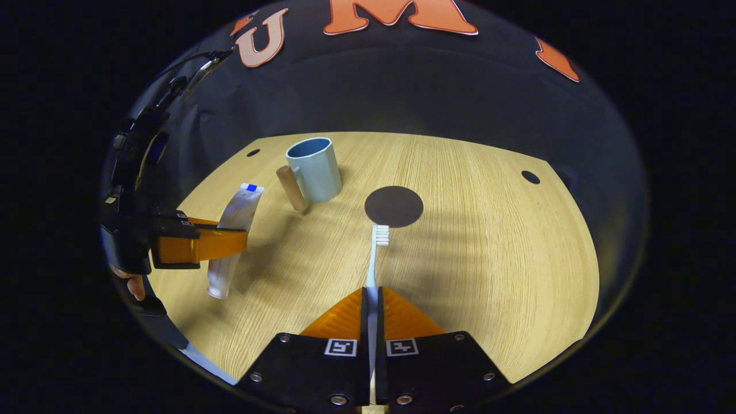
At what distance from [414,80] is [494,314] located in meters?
0.522

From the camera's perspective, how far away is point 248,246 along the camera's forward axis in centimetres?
25.2

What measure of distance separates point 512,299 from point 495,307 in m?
0.029

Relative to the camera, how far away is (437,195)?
0.987 ft

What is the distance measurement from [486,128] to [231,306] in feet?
2.246

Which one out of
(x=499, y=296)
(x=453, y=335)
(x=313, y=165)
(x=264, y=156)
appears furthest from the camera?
(x=264, y=156)

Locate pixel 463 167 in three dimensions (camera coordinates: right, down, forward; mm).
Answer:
(204, -111, 357)

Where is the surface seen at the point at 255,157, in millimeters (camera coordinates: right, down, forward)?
(-376, -202, 498)

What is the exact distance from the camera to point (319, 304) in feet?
0.609

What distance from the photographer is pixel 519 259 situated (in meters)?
0.191

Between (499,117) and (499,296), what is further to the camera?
(499,117)

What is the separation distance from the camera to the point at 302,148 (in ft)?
0.972

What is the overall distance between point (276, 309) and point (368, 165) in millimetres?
345

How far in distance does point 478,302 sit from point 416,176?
0.889 feet

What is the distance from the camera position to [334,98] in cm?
42.8

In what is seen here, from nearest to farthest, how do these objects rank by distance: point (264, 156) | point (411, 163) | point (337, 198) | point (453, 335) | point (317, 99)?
point (453, 335) < point (337, 198) < point (411, 163) < point (317, 99) < point (264, 156)

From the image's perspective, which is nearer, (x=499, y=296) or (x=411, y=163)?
(x=499, y=296)

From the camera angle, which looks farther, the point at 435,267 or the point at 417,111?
the point at 417,111

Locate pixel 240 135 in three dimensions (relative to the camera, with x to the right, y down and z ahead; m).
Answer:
(-0.557, -0.369, 0.579)

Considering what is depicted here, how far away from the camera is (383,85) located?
36.0cm

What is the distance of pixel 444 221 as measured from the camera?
259mm

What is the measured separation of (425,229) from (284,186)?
0.212m

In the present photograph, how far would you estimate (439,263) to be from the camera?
0.212 metres
